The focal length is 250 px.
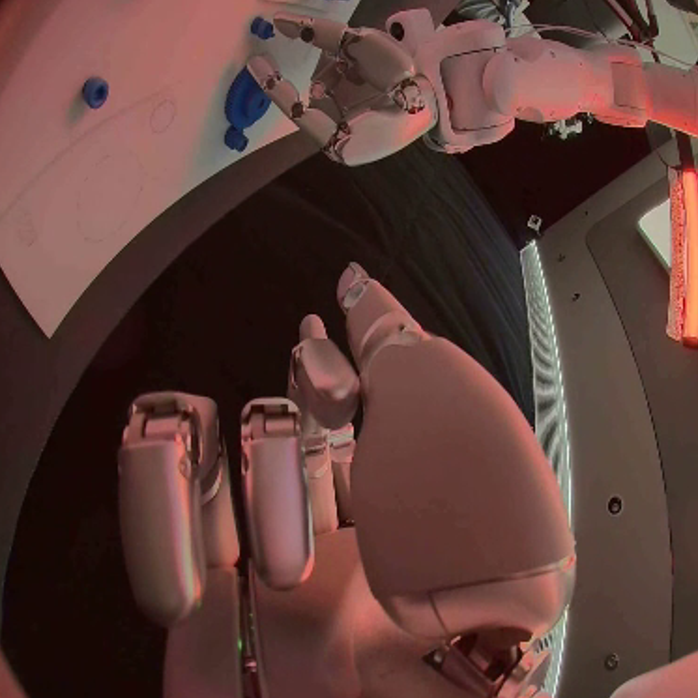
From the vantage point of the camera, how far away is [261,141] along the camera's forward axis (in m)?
0.293

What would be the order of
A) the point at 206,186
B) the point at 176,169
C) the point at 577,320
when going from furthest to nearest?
1. the point at 577,320
2. the point at 206,186
3. the point at 176,169

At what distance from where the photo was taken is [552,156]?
1859mm

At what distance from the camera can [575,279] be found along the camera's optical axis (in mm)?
1709

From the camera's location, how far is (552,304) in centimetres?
186.2

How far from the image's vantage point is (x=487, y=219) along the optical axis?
208.6 cm

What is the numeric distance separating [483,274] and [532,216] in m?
1.608

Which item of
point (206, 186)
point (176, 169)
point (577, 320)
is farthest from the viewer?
point (577, 320)

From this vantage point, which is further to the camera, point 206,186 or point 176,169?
point 206,186

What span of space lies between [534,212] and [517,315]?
1.310 m

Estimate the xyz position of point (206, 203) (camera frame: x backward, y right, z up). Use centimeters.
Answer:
(-30.1, -19.7, 16.2)

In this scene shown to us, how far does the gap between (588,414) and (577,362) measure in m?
0.385

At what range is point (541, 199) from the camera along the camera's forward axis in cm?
215.8

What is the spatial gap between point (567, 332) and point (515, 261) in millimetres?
1022

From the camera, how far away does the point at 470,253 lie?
152.8 centimetres

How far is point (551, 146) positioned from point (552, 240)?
0.849 metres

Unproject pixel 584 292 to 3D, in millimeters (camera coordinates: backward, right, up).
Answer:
(-1566, 2022, 450)

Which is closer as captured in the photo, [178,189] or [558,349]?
[178,189]

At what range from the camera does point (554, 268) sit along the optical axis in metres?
1.999

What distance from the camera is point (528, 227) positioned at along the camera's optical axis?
2389mm

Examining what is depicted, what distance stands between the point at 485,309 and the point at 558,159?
2054mm

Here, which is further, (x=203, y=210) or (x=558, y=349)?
(x=558, y=349)

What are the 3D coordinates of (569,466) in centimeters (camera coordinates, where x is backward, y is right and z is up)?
(-115.4, 142.8, -59.4)
